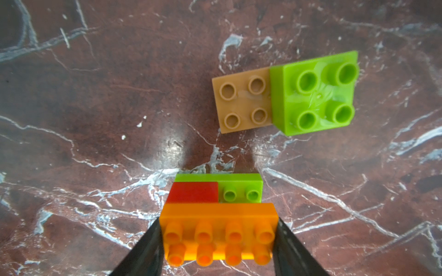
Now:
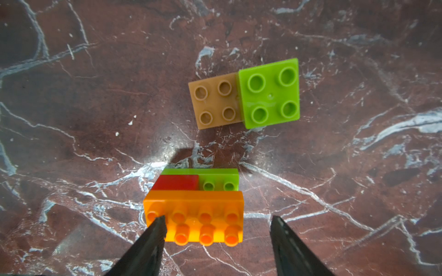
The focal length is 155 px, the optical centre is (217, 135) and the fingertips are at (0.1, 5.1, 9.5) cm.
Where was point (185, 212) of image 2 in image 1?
[210, 232]
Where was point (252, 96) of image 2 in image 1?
[299, 98]
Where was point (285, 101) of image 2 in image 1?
[340, 104]
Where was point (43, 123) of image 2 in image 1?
[34, 124]
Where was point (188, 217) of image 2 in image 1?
[214, 237]
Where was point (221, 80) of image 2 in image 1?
[253, 76]
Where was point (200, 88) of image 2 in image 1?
[227, 86]
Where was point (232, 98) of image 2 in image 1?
[264, 97]
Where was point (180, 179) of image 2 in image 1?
[198, 187]
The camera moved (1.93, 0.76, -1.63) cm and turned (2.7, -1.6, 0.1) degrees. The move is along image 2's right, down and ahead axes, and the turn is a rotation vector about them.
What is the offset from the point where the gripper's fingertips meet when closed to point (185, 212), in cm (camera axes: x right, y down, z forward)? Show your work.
Same point in image 1: (210, 232)
Lens distortion: small
With the camera's turn undone = (210, 232) rotated by (-2.7, 1.6, -0.1) degrees = (214, 242)
Parallax in y = 242 - 212 = 30 px
Pixels from centre = 242 - 135 = 107 px
Depth = (focal length · move down - pixels from centre · move ahead) / parallax = (155 · 0.76 - 107 · (-1.63)) / 30 = (117.8 - (-174.41)) / 30 = 292.21 / 30 = 9.7 cm
Right of the camera ≈ -2.0 cm
Down from the camera ≈ 4.5 cm
Offset = (right, down, depth) - fingertips = (-2.0, 4.5, 9.7) - (0.1, 5.1, 9.5) = (-2.1, -0.6, 0.2) cm
Would the fingertips close on that exact spot? maybe
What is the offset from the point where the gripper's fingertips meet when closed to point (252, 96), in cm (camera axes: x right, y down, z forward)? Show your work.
Same point in image 1: (299, 98)
Lens distortion: small
With the camera's turn undone = (299, 98) rotated by (-2.7, 1.6, -0.1) degrees = (304, 105)
Parallax in x = 304 - 252 = 52 px
Pixels from centre = 304 - 217 = 87 px
Depth = (focal length · move right - pixels from centre · move ahead) / parallax = (155 · 1.93 - 87 · (-1.63)) / 52 = (299.15 - (-141.81)) / 52 = 440.96 / 52 = 8.5 cm
Right of the camera = (x - centre x) · depth / focal length = (252 - 217) · 8.5 / 155 = 1.9 cm
Down from the camera = (y - centre y) · depth / focal length = (96 - 135) · 8.5 / 155 = -2.1 cm
Offset = (right, down, depth) - fingertips = (1.9, -2.1, 8.5) - (0.1, 5.1, 9.5) = (1.8, -7.2, -1.0) cm
Would the fingertips close on that exact spot? no
